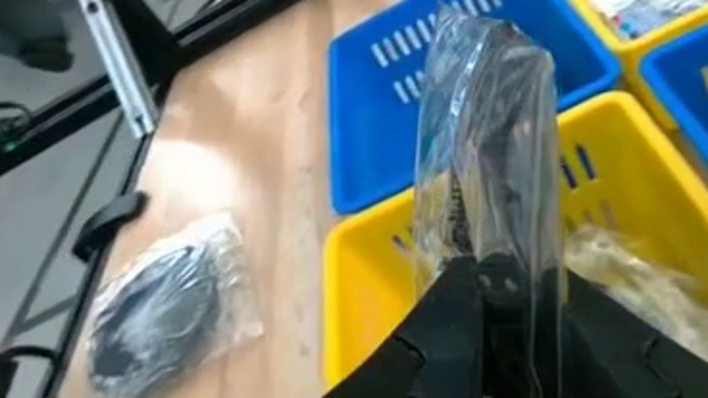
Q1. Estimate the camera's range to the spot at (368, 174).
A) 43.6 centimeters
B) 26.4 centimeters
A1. B

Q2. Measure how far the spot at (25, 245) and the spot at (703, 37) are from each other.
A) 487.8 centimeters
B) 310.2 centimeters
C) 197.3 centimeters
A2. B

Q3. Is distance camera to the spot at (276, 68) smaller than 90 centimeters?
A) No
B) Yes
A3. B

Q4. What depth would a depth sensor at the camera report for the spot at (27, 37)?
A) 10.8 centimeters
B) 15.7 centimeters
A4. B

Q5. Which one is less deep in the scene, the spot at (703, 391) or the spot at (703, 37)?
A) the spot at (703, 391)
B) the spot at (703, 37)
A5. A

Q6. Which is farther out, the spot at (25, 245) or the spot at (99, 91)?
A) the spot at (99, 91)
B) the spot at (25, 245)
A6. B

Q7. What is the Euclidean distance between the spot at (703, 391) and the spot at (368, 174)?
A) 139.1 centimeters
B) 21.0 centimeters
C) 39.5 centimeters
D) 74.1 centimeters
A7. B

